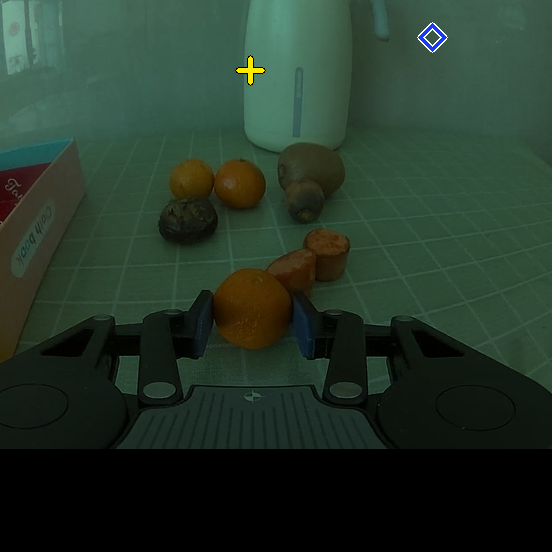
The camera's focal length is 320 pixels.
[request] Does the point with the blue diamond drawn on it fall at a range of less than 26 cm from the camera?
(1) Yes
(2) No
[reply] (2)
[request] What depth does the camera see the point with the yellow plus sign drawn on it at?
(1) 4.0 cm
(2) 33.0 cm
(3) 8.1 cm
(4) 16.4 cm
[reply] (2)
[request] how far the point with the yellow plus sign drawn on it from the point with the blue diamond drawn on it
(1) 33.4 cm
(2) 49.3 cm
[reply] (1)
